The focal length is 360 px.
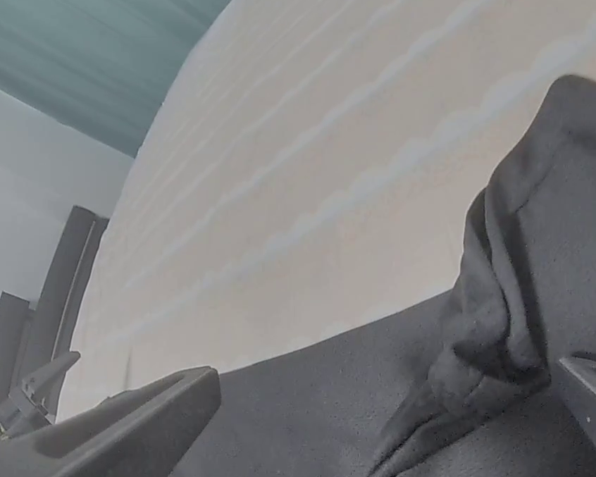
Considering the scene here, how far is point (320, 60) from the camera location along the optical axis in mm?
298

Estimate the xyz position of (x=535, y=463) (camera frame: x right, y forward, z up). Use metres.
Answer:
(0.055, 0.072, -0.059)

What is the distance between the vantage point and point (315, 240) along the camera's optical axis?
210 mm

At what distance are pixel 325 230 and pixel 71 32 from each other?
2.112 m

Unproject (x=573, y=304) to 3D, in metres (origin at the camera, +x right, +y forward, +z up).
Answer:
(0.073, 0.081, -0.020)

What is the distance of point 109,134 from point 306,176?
2488 millimetres

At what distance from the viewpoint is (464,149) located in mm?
143

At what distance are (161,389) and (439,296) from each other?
0.316 feet

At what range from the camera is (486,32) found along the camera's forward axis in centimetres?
15.2

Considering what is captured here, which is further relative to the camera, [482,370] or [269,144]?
[269,144]

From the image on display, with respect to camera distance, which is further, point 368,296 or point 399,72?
point 399,72

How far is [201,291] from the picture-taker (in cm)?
31.6

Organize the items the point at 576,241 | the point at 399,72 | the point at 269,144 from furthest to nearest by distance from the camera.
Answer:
the point at 269,144 → the point at 399,72 → the point at 576,241

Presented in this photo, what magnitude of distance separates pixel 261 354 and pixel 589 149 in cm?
19.1

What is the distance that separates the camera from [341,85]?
251 mm

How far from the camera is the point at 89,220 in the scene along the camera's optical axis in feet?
7.380

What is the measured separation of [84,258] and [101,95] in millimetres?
969

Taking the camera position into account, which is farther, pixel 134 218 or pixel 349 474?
pixel 134 218

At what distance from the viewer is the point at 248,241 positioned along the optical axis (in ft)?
0.908

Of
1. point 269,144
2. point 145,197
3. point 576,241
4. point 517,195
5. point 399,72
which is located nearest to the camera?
point 576,241

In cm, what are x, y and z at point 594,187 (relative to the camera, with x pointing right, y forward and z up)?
(8.7, 8.5, 1.3)

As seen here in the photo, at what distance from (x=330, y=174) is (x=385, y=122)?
4.7 cm

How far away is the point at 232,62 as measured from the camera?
594 mm
